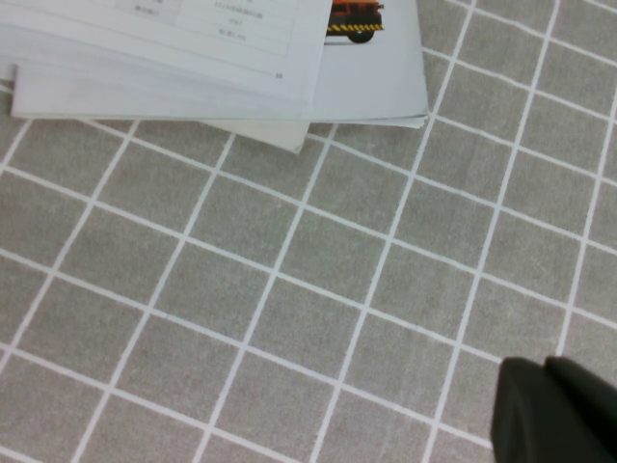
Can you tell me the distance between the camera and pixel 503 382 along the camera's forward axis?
114 mm

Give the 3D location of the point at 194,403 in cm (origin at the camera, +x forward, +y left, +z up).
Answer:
(27.3, 5.2, -7.4)

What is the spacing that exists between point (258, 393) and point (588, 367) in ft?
0.547

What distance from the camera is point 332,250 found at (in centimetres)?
30.1

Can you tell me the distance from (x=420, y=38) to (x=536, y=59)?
0.238ft

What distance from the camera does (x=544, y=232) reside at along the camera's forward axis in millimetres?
317

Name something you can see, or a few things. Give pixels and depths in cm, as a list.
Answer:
- grey tiled mat (242, 290): 29.0 cm

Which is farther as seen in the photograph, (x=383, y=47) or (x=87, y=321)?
(x=383, y=47)

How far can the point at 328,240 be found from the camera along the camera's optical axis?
0.992 ft

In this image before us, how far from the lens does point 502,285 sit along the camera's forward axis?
305 millimetres

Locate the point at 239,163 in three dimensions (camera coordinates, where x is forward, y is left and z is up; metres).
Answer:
(0.310, 0.035, 0.043)

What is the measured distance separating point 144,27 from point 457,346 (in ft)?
0.768

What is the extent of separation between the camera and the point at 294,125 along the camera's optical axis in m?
0.314

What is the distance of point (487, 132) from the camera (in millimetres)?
333

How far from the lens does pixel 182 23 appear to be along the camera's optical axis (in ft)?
1.047

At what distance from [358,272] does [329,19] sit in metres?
0.148

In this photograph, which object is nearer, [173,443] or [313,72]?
[173,443]
